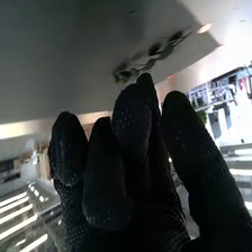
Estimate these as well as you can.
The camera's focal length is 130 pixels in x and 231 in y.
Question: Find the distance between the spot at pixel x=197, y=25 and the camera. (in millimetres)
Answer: 146 millimetres.

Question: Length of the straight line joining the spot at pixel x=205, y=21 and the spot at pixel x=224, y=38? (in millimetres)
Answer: 80 millimetres.

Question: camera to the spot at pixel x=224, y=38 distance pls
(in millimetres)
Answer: 195 millimetres.

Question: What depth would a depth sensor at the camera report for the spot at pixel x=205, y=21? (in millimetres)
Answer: 144 millimetres.

